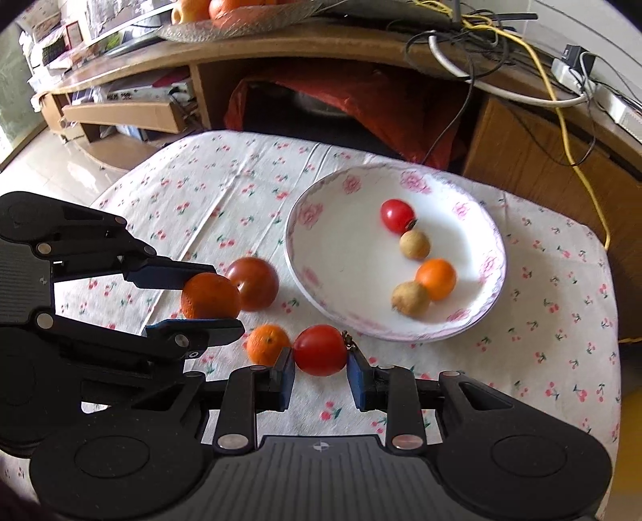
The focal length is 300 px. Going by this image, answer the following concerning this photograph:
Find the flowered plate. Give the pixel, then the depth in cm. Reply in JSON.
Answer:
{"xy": [322, 256], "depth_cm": 24.6}

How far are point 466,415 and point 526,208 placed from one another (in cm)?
30.9

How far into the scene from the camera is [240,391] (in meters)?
0.081

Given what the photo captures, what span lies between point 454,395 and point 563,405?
199 millimetres

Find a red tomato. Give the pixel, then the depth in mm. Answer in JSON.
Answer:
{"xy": [319, 350], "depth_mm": 138}

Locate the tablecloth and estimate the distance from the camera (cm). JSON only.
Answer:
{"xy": [208, 192], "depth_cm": 30.6}

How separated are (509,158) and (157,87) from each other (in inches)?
21.96

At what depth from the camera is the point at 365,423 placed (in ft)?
0.606

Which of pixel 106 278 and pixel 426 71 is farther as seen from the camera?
pixel 106 278

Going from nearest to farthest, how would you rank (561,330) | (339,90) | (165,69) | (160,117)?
(561,330) → (339,90) → (160,117) → (165,69)

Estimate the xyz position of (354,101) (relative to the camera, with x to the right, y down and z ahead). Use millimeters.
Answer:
(41, -238, 338)

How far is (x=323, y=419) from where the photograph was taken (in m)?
0.187

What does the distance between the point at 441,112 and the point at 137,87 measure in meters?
0.582

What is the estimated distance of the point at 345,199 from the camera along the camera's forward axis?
275 millimetres

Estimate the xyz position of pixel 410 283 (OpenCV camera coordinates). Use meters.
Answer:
(0.062, 0.001, 0.204)

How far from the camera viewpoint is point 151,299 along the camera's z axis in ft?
0.772

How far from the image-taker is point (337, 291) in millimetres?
230

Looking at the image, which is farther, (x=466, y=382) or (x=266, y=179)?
(x=266, y=179)

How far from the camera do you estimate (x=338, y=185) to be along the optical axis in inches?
10.68

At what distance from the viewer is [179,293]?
239mm

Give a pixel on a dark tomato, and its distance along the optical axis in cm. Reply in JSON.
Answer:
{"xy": [252, 283], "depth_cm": 20.7}

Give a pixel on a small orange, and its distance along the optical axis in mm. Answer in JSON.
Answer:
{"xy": [267, 343], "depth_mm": 195}
